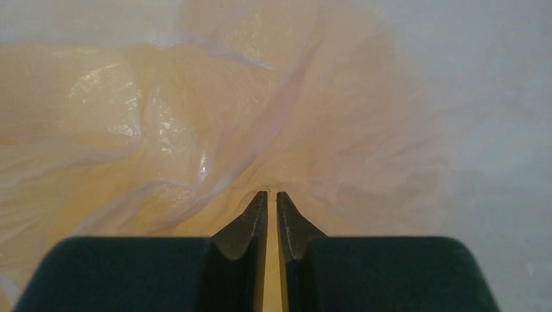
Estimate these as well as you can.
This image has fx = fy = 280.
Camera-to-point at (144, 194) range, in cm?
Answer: 15.3 centimeters.
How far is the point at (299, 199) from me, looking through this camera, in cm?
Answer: 15.7 centimeters.
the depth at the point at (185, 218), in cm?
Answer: 15.3 centimeters.
